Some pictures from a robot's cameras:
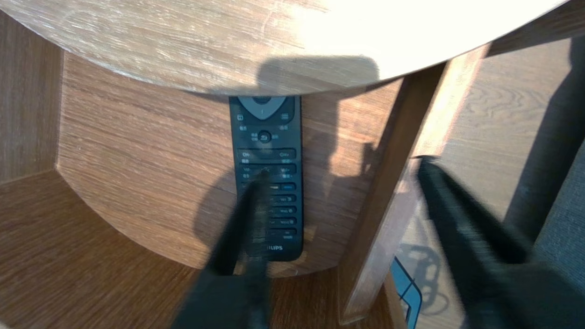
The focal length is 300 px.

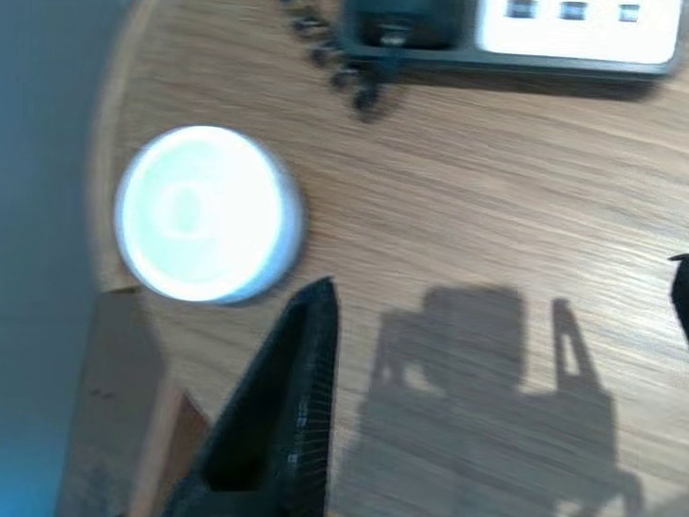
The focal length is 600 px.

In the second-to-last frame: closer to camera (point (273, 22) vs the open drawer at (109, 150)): point (273, 22)
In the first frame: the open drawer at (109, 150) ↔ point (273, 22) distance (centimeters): 20
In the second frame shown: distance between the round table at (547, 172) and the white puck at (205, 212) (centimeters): 17
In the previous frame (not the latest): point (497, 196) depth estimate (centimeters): 66
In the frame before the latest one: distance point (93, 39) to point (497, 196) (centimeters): 78
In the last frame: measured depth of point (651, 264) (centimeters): 27
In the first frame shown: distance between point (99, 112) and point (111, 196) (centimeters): 7
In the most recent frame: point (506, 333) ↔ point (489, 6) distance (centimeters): 16
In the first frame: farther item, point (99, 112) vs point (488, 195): point (488, 195)
